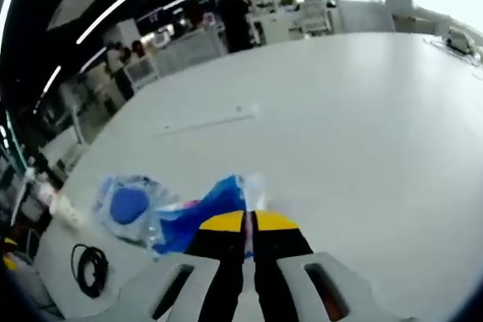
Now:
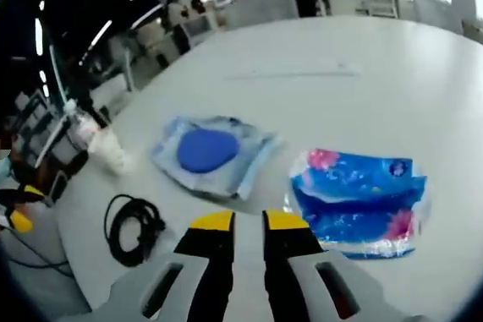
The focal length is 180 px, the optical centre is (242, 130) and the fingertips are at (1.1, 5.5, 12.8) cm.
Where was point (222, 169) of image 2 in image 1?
[138, 220]
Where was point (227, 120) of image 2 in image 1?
[142, 179]
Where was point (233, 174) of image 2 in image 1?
[145, 223]
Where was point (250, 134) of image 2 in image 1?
[154, 191]
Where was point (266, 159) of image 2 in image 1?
[162, 210]
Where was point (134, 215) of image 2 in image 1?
[90, 259]
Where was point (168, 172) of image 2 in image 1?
[106, 225]
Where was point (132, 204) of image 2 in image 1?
[87, 251]
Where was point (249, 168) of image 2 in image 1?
[153, 218]
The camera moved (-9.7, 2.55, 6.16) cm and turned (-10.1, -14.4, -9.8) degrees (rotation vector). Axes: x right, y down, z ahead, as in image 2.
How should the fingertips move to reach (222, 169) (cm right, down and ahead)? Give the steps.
Match in image 1: (138, 220)
Lens distortion: too large to triangulate
Depth by eye ≈ 21.9 cm
Right of the camera = (x − centre x) × depth ÷ focal length = (222 − 242) × 21.9 ÷ 180 = -2.4 cm
Down from the camera = (y − centre y) × depth ÷ focal length = (169 − 130) × 21.9 ÷ 180 = 4.7 cm
From the fingertips = (right, down, depth) − fingertips = (-2.4, 4.7, 21.9) − (1.1, 5.5, 12.8) = (-3.5, -0.8, 9.1) cm
Between the fingers? no
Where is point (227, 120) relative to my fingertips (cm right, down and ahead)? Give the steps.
Match in image 1: (142, 179)
Lens distortion: too large to triangulate
Depth by eye ≈ 28.9 cm
Right of the camera = (x − centre x) × depth ÷ focal length = (227 − 242) × 28.9 ÷ 180 = -2.4 cm
Down from the camera = (y − centre y) × depth ÷ focal length = (120 − 130) × 28.9 ÷ 180 = -1.6 cm
From the fingertips = (right, down, depth) − fingertips = (-2.4, -1.6, 28.9) − (1.1, 5.5, 12.8) = (-3.5, -7.1, 16.1) cm
Between the fingers? no
